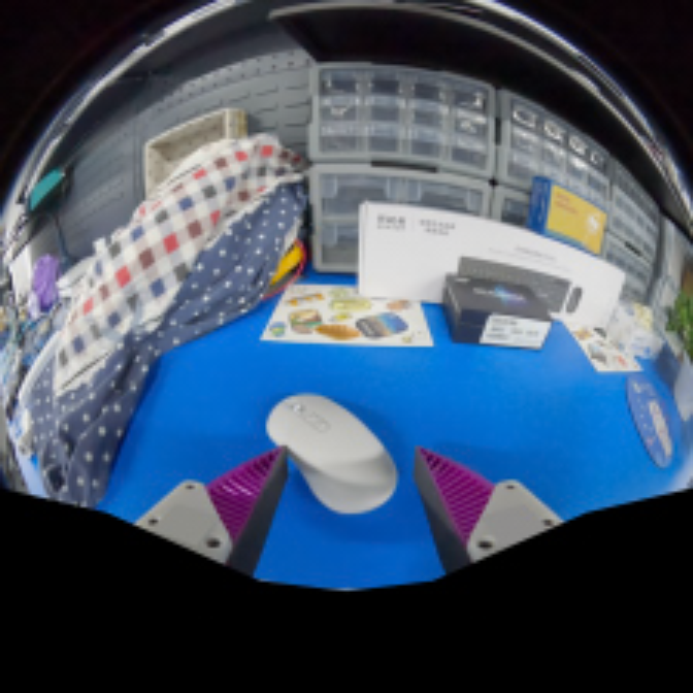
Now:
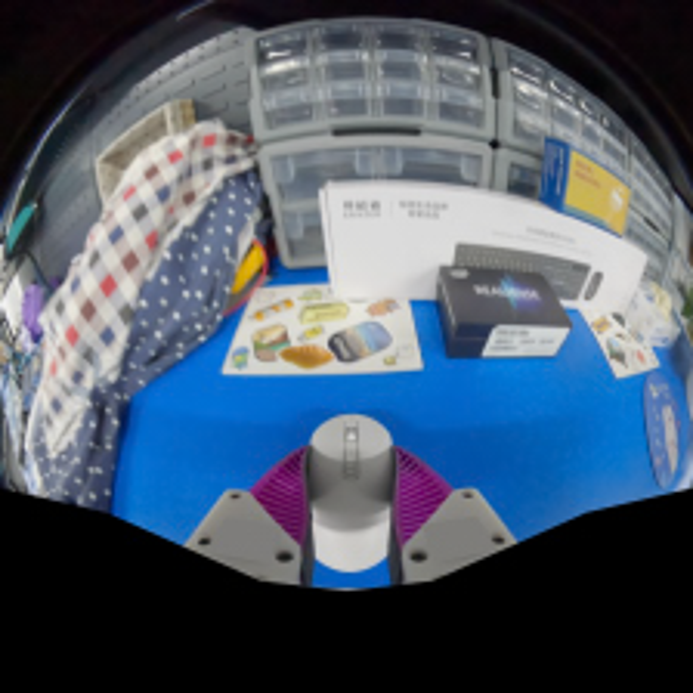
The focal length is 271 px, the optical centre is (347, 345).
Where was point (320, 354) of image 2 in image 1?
[349, 331]
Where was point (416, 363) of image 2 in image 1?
[427, 342]
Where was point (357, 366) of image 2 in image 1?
[380, 341]
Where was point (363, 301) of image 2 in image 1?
[383, 299]
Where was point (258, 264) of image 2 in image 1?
[294, 263]
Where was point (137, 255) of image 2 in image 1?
[202, 226]
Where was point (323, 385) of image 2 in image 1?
[352, 352]
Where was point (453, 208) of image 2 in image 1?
[459, 228]
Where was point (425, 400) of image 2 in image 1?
[436, 368]
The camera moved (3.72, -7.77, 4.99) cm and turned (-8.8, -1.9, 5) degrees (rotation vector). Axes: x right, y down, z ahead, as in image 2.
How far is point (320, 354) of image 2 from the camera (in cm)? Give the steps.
Match in image 1: (349, 331)
Lens distortion: small
Without the rotation = (349, 331) rotated by (8.8, 1.9, -5) degrees = (355, 288)
Shift in y = 288 − 354 = -66 px
Pixels from centre = 288 − 345 = -57 px
Depth = (focal length × move down − pixels from centre × move ahead) ÷ shift = (271 × (-7.77) − (-57) × 4.99) ÷ (-66) = (-2105.67 − (-284.43)) ÷ (-66) = -1821.24 ÷ (-66) = 27.6 cm
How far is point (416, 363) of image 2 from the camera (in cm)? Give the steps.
Match in image 1: (427, 342)
Lens distortion: small
Without the rotation = (427, 342) rotated by (8.8, 1.9, -5) degrees = (436, 292)
Shift in y = 292 − 363 = -71 px
Pixels from centre = 292 − 345 = -53 px
Depth = (focal length × move down − pixels from centre × move ahead) ÷ shift = (271 × (-7.77) − (-53) × 4.99) ÷ (-71) = (-2105.67 − (-264.47)) ÷ (-71) = -1841.2 ÷ (-71) = 25.9 cm
